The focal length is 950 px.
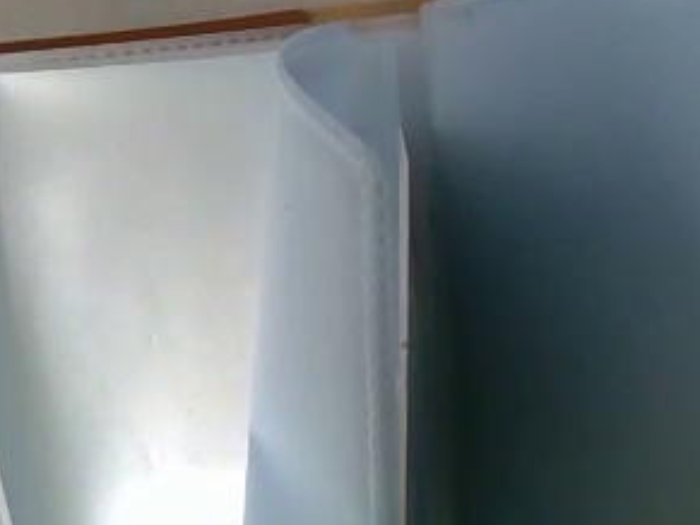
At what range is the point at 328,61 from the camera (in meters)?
0.120

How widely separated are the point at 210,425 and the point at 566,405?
0.056 meters

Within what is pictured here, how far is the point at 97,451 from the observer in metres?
0.149

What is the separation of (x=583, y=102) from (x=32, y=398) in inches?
3.95

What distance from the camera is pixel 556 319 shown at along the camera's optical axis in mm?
103

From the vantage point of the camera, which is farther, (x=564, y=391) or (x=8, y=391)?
(x=8, y=391)

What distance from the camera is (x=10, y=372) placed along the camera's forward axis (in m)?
0.153

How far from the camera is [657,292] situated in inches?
3.69

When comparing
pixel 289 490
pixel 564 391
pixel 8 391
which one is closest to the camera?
pixel 564 391

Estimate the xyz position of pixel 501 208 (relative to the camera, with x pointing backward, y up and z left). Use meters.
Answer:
(-0.106, 0.006, -0.017)

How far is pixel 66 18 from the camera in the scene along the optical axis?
0.151 meters

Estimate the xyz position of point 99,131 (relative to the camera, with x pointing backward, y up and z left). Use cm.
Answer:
(-14.3, 1.9, 3.7)

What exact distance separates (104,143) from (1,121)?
0.024 metres

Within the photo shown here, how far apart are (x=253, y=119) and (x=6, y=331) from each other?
0.058 m

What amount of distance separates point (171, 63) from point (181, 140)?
1.2cm

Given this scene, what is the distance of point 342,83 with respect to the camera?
4.63 inches

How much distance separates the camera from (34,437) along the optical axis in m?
0.152

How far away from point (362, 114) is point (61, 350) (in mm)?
66

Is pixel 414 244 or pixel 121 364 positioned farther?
pixel 121 364

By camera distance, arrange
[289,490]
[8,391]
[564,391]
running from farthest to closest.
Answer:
[8,391] → [289,490] → [564,391]

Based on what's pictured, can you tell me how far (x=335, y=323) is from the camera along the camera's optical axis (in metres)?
0.119

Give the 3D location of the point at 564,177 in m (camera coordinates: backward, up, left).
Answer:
(-0.099, 0.009, -0.023)
